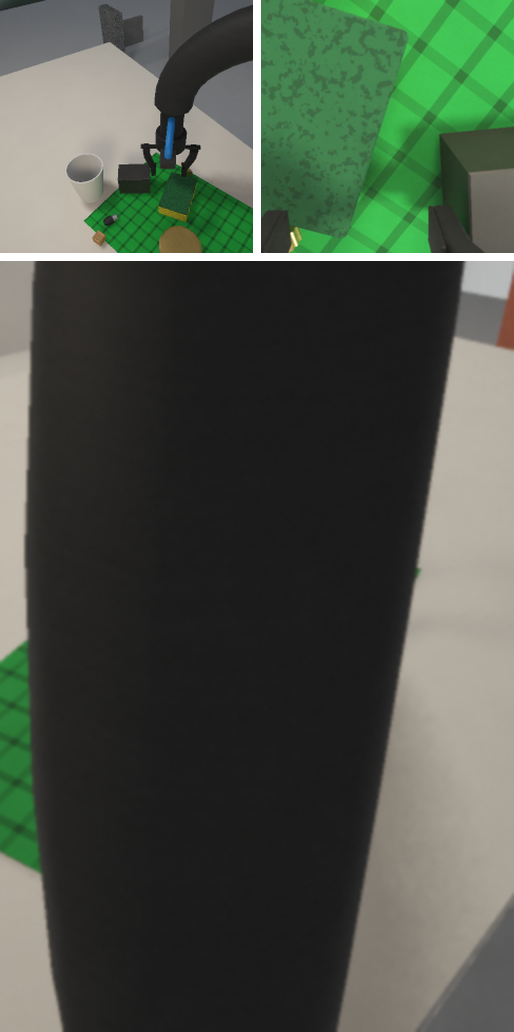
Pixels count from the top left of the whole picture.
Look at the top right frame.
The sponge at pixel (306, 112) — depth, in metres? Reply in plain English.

The depth of the sponge at pixel (306, 112) is 0.147 m.

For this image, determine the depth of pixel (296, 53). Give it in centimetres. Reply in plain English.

The camera is separated from pixel (296, 53) by 14.1 cm.

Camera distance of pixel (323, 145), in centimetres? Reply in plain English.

Relative to the camera, pixel (323, 145) sits at a depth of 15.1 cm.

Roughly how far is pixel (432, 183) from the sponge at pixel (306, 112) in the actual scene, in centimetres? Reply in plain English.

The straight-line distance between pixel (432, 183) and the sponge at pixel (306, 112) is 8.7 cm.

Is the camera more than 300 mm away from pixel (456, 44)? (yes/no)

no

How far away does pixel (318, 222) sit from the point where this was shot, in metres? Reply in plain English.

The distance between the lens and pixel (318, 222) is 0.161 m.

